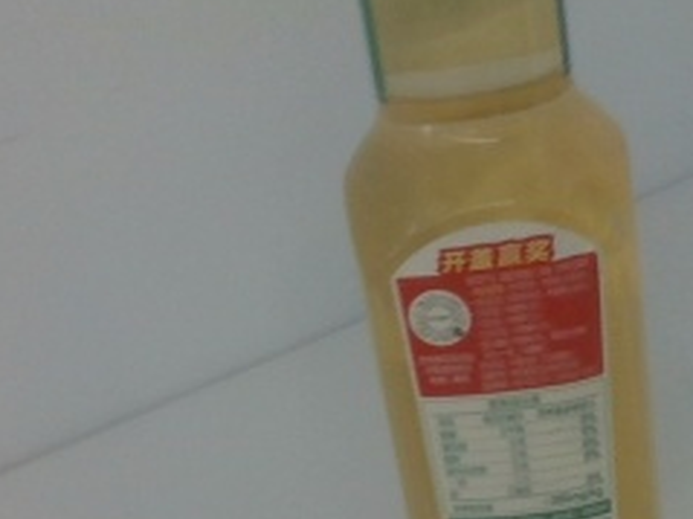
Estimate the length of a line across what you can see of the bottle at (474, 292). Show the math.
Physical size: about 5.5 cm
Edges: (368, 306), (638, 272)
Size in the image = sqrt((638 - 368)^2 + (306 - 272)^2) = 272 px
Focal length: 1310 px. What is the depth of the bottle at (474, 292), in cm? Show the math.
Depth = focal length * physical size / size in the image = 1310 * 5.5 / 272 = 26.5 cm
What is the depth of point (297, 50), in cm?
47.6
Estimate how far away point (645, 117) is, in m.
0.578
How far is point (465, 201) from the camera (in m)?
0.251
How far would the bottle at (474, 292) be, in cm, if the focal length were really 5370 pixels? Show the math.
Depth = focal length * physical size / size in the image = 5370 * 5.5 / 272 = 108.6 cm
